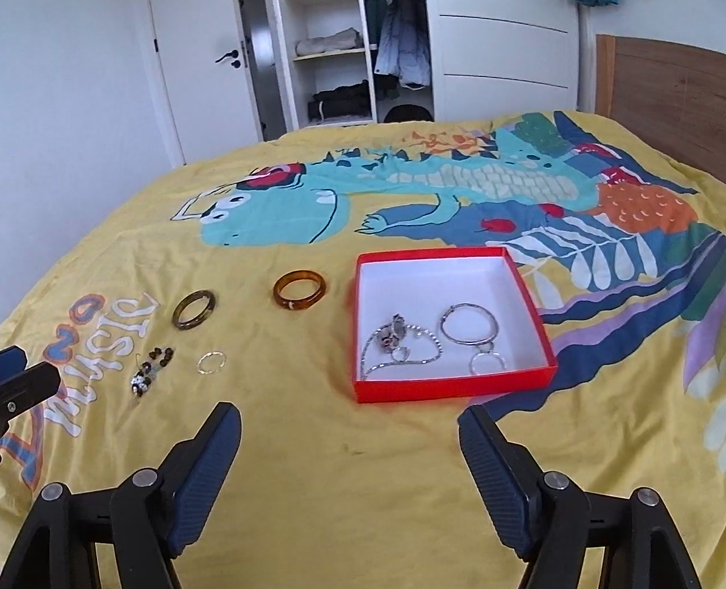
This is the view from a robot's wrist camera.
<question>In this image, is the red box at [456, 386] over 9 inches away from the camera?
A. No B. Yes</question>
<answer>B</answer>
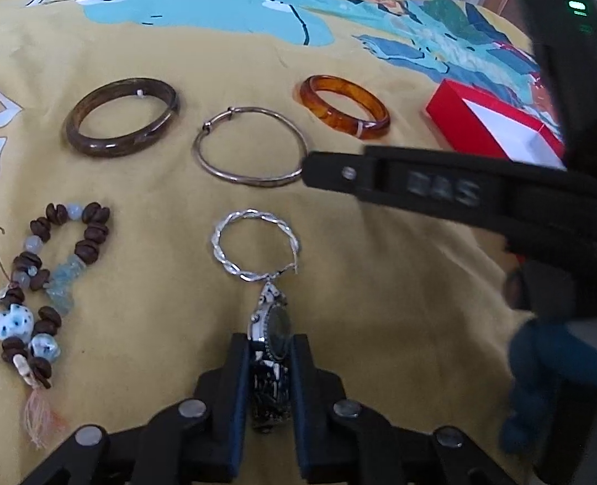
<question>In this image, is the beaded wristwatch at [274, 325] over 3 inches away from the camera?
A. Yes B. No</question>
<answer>A</answer>
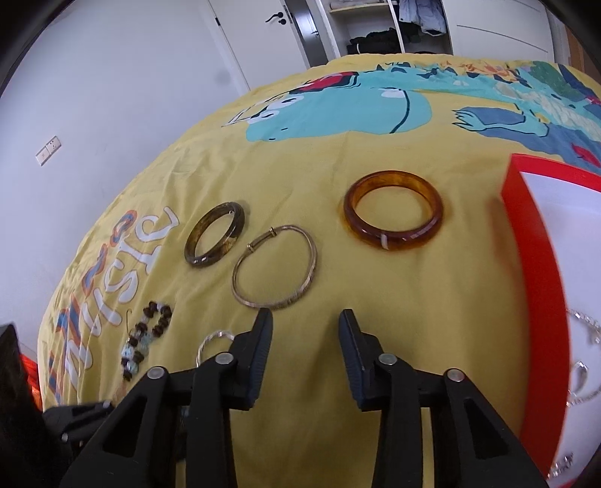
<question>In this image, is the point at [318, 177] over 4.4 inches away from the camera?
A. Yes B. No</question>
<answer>A</answer>
